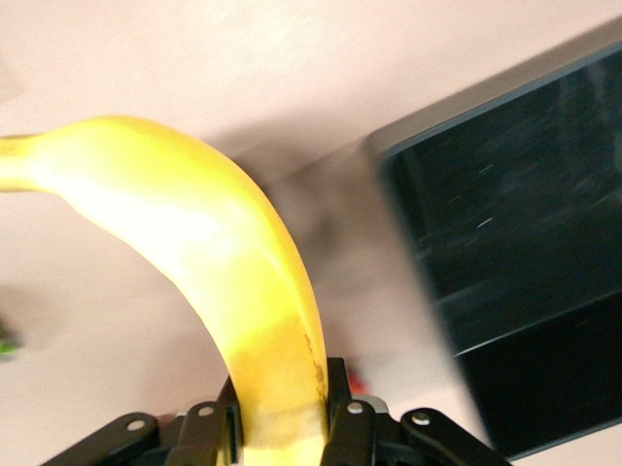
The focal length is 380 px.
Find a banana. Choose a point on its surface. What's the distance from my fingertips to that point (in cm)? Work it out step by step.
Where the fingertips would meet: pixel (290, 379), depth ≈ 16.4 cm
Banana: pixel (143, 180), depth ≈ 10.0 cm
Forward = object depth − fingertip depth = 10.0 − 16.4 = -6.4 cm
Right of the fingertips ≈ -3.5 cm
Down from the fingertips ≈ -7.8 cm
Straight-line distance = √(forward² + right² + down²) = √((-6.4)² + (-3.5)² + (-7.8)²) = 10.7 cm
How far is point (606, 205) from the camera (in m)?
0.30
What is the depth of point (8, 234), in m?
0.28
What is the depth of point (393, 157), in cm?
27.5
